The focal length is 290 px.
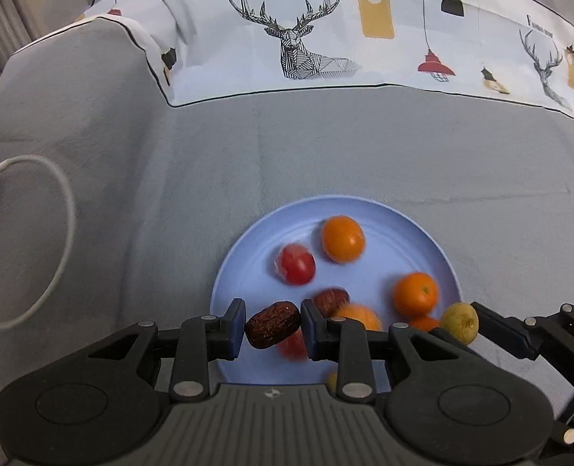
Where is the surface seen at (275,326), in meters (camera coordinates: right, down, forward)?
(-0.005, 0.044, 0.130)

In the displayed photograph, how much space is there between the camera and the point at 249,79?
1.273 ft

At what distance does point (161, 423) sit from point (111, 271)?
20.0 centimetres

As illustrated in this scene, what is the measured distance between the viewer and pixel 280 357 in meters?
0.200

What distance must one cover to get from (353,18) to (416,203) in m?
0.353

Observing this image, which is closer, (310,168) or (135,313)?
(135,313)

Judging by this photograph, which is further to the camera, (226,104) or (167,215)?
(226,104)

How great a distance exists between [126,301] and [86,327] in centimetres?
6.2

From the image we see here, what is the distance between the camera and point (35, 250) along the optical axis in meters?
0.122

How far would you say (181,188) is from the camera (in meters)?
0.291

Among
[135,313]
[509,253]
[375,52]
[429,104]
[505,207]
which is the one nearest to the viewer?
[135,313]

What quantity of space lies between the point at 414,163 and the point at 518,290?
186mm

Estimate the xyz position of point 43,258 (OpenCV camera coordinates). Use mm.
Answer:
(-147, 15, 126)

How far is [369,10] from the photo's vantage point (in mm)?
371

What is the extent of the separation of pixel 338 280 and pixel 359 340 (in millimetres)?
146

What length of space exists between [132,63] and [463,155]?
41.8 centimetres

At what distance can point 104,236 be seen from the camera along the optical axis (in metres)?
0.199

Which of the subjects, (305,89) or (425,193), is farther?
(305,89)

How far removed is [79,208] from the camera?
0.540ft

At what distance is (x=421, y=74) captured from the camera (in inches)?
15.71

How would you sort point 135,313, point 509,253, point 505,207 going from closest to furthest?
1. point 135,313
2. point 509,253
3. point 505,207

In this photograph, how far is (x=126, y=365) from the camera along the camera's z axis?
62 millimetres

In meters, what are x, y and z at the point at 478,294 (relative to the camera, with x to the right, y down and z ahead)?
(0.182, 0.057, 0.223)
